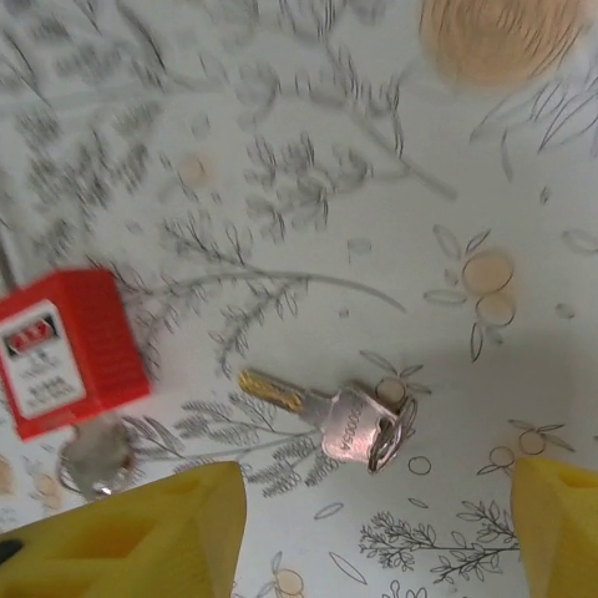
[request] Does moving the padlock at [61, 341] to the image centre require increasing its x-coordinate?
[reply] yes
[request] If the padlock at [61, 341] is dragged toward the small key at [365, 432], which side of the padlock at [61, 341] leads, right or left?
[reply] right
